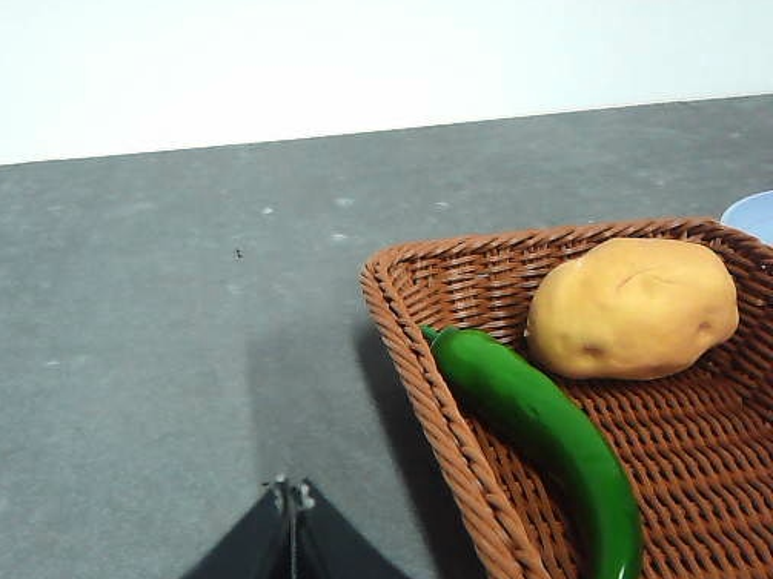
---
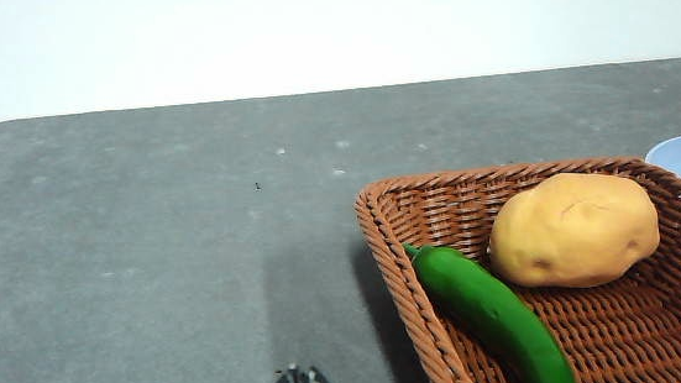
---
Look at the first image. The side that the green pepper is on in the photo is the right.
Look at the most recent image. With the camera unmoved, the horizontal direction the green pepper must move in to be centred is left.
